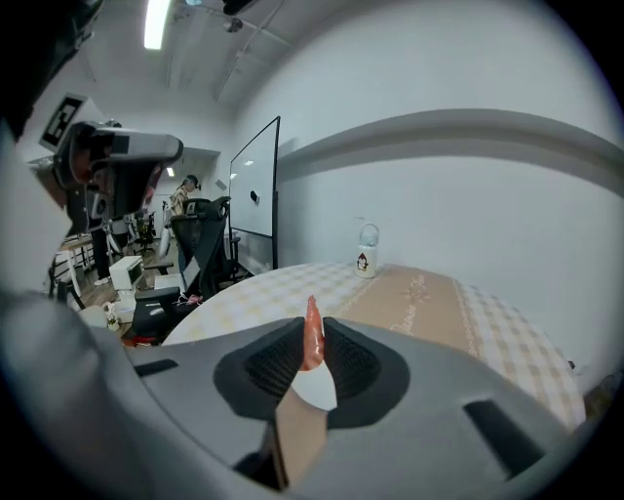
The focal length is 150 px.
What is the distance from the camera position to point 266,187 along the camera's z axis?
986 millimetres

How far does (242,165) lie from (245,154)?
118 millimetres

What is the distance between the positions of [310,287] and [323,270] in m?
0.18

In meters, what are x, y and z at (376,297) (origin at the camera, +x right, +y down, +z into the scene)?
(0.191, 0.155, 0.419)

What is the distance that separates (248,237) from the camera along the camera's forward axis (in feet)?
7.06

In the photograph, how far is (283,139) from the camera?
1.06 metres

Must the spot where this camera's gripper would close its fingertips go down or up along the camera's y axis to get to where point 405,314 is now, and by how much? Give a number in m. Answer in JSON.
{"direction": "down", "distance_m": 0.122}

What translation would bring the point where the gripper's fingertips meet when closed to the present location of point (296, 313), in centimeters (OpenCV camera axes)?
(-3.6, 10.9, 23.1)

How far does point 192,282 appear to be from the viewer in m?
0.79

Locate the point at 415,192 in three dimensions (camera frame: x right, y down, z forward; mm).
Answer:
(496, -265, 614)

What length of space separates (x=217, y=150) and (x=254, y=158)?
1.76 metres

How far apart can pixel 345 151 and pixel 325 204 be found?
384 millimetres

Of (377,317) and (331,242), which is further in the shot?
(331,242)

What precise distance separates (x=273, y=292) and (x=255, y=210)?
0.91 meters

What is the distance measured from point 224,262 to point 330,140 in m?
1.35

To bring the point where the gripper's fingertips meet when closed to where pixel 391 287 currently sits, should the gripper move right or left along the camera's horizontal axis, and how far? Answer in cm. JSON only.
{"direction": "right", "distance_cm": 28.0}

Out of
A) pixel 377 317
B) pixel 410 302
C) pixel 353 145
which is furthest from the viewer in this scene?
pixel 353 145

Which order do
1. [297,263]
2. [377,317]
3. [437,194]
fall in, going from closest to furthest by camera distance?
[377,317] → [437,194] → [297,263]

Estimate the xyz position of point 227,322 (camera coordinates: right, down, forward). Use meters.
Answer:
(-0.195, 0.170, 0.281)

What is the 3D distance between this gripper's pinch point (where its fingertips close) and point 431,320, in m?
0.37

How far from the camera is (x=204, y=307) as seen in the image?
319 millimetres

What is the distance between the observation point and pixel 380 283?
512 mm

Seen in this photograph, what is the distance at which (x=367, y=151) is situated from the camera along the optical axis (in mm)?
755

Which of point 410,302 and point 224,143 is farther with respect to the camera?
point 224,143

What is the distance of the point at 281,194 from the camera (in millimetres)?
1407

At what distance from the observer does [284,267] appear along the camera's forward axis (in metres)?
1.52

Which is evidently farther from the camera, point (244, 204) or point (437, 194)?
point (244, 204)
